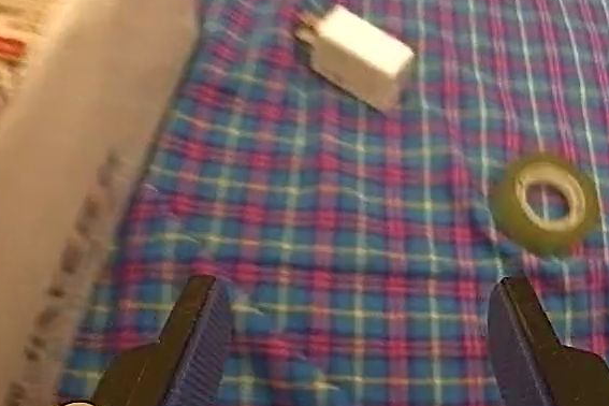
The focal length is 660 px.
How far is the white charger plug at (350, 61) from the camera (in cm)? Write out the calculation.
Actual size ≈ 3.4 cm
Endpoints: (335, 87), (372, 25)
Size in the image = √((372 - 335)² + (87 - 25)²) = 72 px
Distance from the camera = focal length · actual size / size in the image = 660 · 3.4 / 72 = 31.2 cm
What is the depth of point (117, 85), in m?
0.212
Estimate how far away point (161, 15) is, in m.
0.246
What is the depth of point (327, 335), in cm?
24.3
